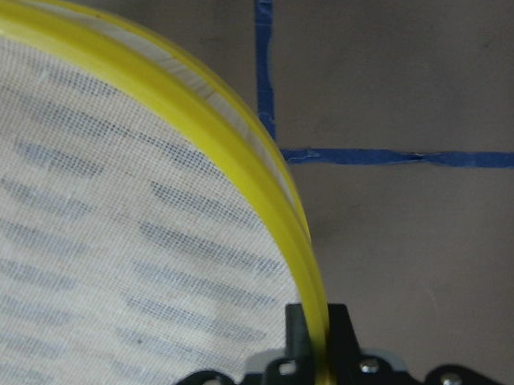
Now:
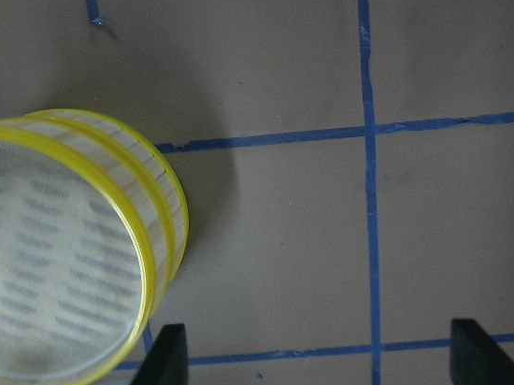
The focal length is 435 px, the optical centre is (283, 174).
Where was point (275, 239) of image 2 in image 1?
hidden
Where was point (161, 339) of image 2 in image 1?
on the gripper
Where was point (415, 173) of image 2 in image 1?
[334, 226]
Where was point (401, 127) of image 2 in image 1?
[316, 157]
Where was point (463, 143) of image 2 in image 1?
[410, 191]
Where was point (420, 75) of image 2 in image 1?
[350, 78]
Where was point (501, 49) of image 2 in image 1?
[487, 50]
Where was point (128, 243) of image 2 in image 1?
out of view
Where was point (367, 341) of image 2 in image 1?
out of view
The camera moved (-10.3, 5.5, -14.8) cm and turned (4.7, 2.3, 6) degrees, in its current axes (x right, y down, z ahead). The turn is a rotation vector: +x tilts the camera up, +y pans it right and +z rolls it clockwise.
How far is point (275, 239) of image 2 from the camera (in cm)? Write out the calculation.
In image 1: hidden, so can't triangulate
Depth by eye ≈ 44.4 cm
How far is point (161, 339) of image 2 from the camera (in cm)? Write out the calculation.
In image 1: it moves with the camera, so can't triangulate
Depth by eye ≈ 13.2 cm
